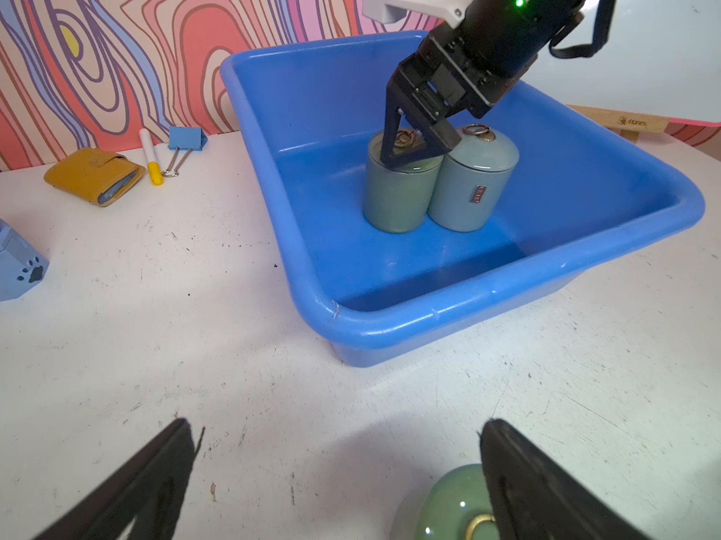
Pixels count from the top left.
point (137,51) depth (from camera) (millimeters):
397
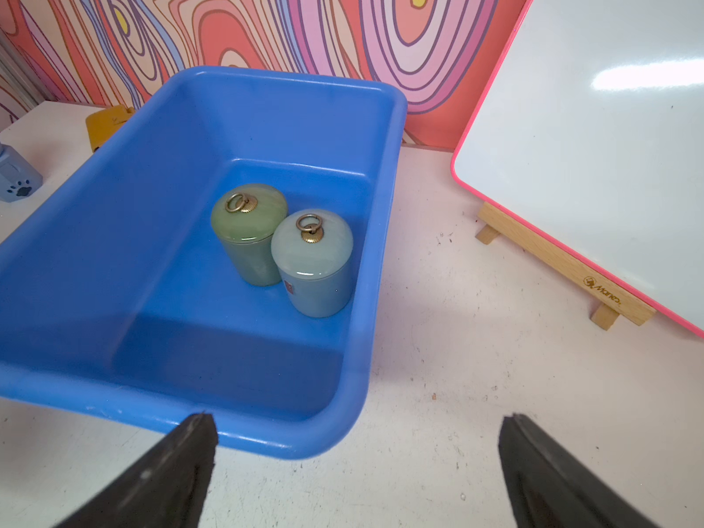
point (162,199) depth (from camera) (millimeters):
384
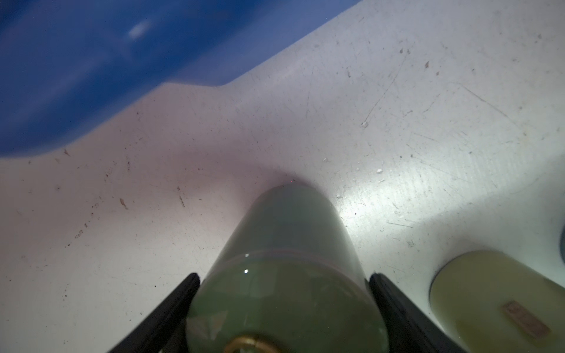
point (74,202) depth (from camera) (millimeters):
183
